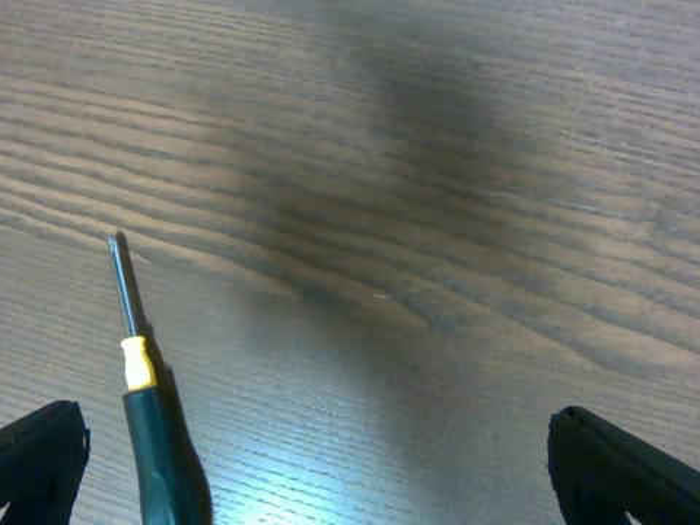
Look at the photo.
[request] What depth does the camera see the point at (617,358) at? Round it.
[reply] approximately 21 cm
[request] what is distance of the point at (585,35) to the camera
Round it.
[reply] approximately 24 cm
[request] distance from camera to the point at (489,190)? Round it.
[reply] approximately 23 cm
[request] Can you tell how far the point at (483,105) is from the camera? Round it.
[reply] approximately 24 cm
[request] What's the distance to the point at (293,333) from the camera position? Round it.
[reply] approximately 22 cm
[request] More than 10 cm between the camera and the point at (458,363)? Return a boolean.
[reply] true
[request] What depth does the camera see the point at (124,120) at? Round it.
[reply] approximately 24 cm
